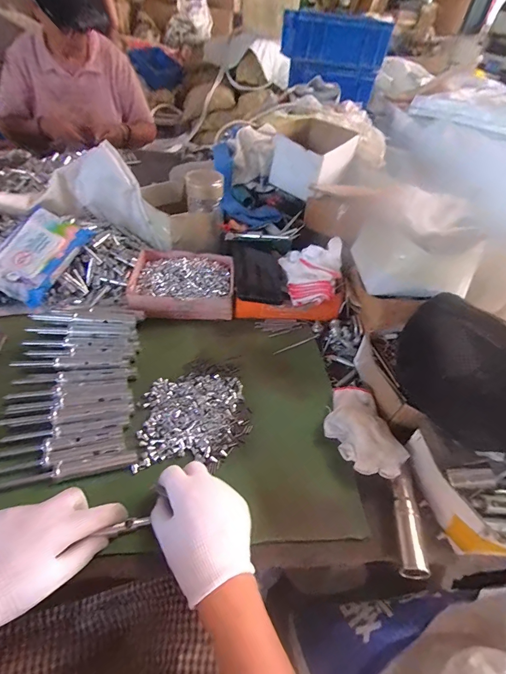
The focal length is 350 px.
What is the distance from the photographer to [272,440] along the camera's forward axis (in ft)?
1.491

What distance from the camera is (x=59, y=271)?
0.623 meters

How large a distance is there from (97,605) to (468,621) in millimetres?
549

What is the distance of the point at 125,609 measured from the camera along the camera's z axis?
1.475 feet

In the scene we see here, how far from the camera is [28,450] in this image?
0.415m

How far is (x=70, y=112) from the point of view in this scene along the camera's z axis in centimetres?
166.6

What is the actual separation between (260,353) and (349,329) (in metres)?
0.159

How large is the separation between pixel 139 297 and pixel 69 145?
97.0 cm

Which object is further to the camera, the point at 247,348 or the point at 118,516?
the point at 247,348

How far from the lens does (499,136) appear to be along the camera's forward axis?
45.69 inches

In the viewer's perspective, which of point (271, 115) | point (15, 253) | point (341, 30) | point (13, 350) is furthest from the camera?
point (341, 30)

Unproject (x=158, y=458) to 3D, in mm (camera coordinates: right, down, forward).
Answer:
(-115, 148, 425)

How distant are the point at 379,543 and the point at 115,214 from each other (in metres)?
0.766

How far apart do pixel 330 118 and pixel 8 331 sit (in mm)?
874

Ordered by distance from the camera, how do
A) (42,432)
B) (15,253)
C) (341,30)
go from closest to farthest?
(42,432)
(15,253)
(341,30)

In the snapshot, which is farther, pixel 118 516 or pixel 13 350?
pixel 13 350

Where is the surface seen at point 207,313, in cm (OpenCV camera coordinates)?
(-7.8, -4.0, 60.0)

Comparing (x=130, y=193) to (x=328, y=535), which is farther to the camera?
(x=130, y=193)

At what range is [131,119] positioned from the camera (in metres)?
1.363

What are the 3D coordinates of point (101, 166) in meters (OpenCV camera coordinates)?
(-0.302, -0.341, 0.699)

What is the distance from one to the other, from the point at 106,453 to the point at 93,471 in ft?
0.075

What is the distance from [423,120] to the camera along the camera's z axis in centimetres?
128.8

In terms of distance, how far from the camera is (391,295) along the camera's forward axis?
1.661 ft
